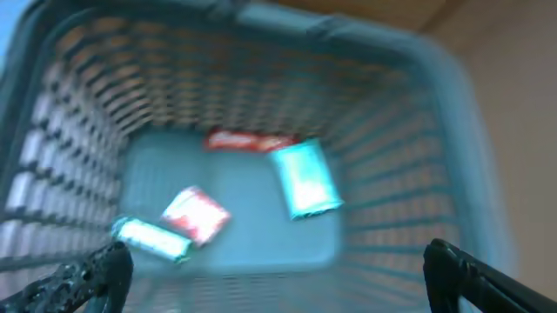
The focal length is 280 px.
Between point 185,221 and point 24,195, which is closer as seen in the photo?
point 24,195

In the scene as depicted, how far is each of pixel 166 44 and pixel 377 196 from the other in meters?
0.328

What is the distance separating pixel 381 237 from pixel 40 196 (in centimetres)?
38.3

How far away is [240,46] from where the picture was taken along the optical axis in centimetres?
30.2

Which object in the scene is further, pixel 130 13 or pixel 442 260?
pixel 130 13

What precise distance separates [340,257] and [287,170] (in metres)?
0.166

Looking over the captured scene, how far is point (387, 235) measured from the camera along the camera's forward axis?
1.244 ft

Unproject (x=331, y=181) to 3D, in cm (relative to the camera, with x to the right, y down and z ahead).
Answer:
(8.8, 4.1, 48.5)

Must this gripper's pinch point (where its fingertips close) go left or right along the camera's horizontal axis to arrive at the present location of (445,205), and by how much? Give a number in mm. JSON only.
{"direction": "right", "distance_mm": 176}

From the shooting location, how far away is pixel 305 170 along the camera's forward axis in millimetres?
475

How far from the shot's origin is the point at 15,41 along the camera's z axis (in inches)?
7.76

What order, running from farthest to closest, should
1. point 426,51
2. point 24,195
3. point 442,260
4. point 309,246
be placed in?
point 309,246
point 426,51
point 24,195
point 442,260

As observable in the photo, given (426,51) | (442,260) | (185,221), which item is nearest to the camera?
(442,260)

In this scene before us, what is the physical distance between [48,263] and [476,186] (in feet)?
1.306

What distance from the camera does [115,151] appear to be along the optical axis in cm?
39.0

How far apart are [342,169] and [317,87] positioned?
167 mm

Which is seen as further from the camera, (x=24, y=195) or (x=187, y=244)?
(x=187, y=244)

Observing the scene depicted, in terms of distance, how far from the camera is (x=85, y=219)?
12.25 inches

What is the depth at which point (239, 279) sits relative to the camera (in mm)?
416

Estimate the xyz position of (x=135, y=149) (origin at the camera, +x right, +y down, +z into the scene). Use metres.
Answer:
(-0.220, -0.011, 0.430)

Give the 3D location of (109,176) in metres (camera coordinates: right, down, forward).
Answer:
(-0.225, 0.026, 0.370)

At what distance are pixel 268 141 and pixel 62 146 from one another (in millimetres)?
290

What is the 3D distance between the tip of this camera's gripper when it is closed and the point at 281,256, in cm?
36.8

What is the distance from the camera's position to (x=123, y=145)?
412mm

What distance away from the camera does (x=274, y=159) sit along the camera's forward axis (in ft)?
1.597

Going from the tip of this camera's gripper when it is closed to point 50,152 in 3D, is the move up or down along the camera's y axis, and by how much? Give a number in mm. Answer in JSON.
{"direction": "up", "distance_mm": 38}

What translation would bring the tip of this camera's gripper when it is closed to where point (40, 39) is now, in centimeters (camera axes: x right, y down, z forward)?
(-18.4, -12.5, 12.1)
